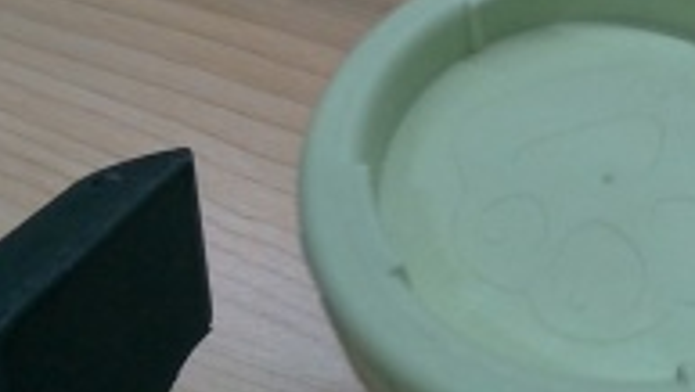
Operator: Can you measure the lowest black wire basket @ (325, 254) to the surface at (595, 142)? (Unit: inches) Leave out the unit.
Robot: lowest black wire basket not found
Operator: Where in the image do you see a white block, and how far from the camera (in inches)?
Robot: not in this picture
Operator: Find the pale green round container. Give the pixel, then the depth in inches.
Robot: (624, 246), 3.7in
